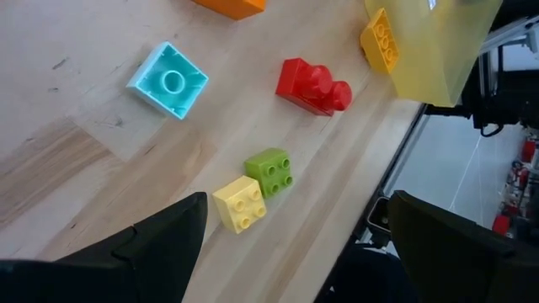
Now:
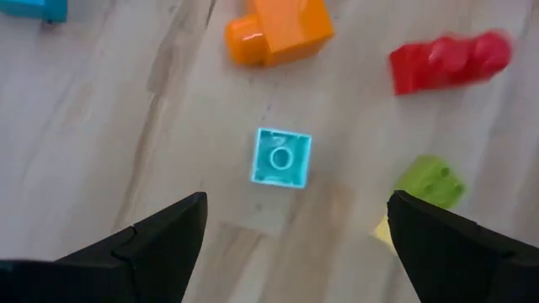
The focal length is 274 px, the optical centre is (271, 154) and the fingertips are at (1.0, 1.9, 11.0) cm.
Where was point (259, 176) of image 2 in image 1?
[143, 86]
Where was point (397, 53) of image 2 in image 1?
[291, 62]
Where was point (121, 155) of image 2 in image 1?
out of view
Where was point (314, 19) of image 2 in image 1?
out of view
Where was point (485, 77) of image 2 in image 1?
[332, 110]
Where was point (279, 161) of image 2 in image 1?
[169, 84]
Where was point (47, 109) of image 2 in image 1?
out of view
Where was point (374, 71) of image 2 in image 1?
[268, 67]
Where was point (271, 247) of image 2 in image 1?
[113, 168]
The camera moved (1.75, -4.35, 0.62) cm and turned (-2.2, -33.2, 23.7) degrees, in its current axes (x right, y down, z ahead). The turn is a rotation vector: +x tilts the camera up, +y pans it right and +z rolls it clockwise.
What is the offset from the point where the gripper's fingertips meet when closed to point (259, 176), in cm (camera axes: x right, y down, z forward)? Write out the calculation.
In image 1: (143, 86)
Lens distortion: small
With the camera's turn undone = (143, 86) rotated by (2.2, 33.2, -23.7) degrees = (289, 103)
Shift in y = 103 - 176 = -73 px
Pixels from centre = 103 - 154 = -51 px
Depth = (focal length · move down - pixels from centre · move ahead) / shift = (274 · (-4.35) - (-51) · 0.62) / (-73) = (-1191.9 - (-31.62)) / (-73) = -1160.28 / (-73) = 15.9 cm
Right of the camera = (x - centre x) · depth / focal length = (259 - 271) · 15.9 / 274 = -0.7 cm
Down from the camera = (y - centre y) · depth / focal length = (176 - 154) · 15.9 / 274 = 1.3 cm
Offset = (right, down, depth) - fingertips = (-0.7, 1.3, 15.9) - (1.0, 1.9, 11.0) = (-1.7, -0.6, 4.9) cm
Would the fingertips close on that exact spot? no
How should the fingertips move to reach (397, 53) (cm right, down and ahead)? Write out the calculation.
In image 1: (291, 62)
Lens distortion: small
With the camera's turn undone = (291, 62) rotated by (2.2, 33.2, -23.7) degrees = (420, -7)
Shift in y = -7 - 53 = -60 px
Pixels from centre = -7 - 154 = -161 px
Depth = (focal length · move down - pixels from centre · move ahead) / shift = (274 · (-4.35) - (-161) · 0.62) / (-60) = (-1191.9 - (-99.82)) / (-60) = -1092.08 / (-60) = 18.2 cm
Right of the camera ≈ 8.5 cm
Down from the camera ≈ -6.8 cm
Offset = (right, down, depth) - fingertips = (8.5, -6.8, 18.2) - (1.0, 1.9, 11.0) = (7.5, -8.7, 7.2) cm
Would the fingertips close on that exact spot? no
